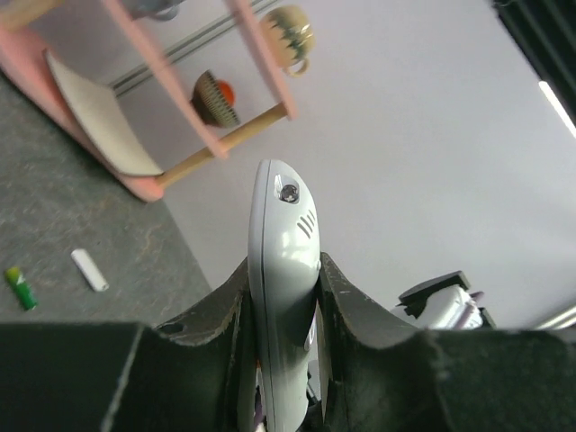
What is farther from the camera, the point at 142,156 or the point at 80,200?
the point at 142,156

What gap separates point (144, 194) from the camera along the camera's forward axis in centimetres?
69.2

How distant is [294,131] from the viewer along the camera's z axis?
0.863m

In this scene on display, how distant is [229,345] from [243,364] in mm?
21

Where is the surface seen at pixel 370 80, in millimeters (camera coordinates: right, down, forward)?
(187, -332, 856)

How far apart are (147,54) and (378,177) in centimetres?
55.5

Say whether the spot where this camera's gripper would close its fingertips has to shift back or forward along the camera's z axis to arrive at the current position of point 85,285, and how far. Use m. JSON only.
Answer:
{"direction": "forward", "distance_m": 0.278}

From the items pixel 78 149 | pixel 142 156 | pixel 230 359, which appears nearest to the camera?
pixel 230 359

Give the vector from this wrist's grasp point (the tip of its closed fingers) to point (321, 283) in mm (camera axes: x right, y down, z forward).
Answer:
(11, 2, -38)

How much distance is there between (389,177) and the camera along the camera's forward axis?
0.851 m

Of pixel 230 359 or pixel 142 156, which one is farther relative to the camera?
pixel 142 156

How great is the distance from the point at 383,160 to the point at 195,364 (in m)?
0.850

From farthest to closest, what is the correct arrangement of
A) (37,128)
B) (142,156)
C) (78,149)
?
1. (142,156)
2. (78,149)
3. (37,128)

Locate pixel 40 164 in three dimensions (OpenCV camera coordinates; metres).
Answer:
(-0.341, -0.071, 0.469)

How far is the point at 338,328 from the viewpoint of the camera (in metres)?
0.077

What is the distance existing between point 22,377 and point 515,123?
100.5 cm

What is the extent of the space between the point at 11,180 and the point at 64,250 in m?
0.099

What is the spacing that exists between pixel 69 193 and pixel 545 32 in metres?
1.984

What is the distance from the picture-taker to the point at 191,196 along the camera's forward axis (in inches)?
34.05

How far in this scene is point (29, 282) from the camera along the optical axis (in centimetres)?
35.1

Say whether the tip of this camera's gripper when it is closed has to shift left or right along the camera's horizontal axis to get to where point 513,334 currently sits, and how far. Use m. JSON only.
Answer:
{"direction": "right", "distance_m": 0.023}

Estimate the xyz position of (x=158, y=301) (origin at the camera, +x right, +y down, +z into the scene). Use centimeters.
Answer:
(-21.9, 13.7, 57.0)

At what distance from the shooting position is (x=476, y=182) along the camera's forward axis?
83.8 cm

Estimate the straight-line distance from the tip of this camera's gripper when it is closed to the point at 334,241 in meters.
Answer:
0.712

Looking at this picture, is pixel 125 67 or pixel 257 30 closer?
pixel 257 30

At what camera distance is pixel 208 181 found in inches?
34.09

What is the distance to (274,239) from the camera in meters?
0.095
